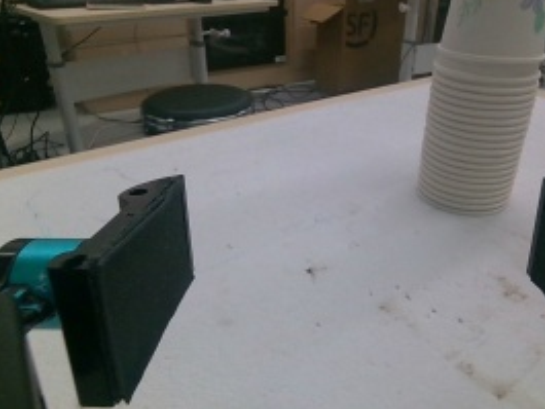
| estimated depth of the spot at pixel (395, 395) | 19.1 cm |
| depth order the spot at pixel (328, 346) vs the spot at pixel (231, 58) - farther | the spot at pixel (231, 58) |
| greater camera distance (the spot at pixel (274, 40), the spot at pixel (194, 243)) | the spot at pixel (274, 40) |
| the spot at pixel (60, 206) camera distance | 34.6 cm |
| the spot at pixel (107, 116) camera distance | 235.0 cm |
